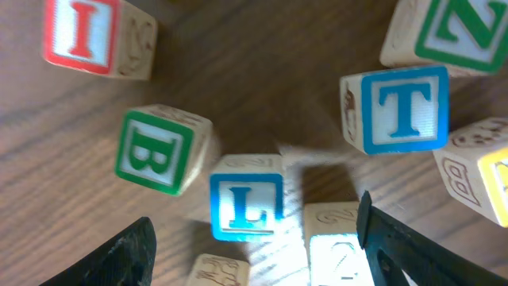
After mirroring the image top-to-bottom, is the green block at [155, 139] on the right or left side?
left

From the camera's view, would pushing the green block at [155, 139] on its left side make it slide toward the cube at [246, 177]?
yes

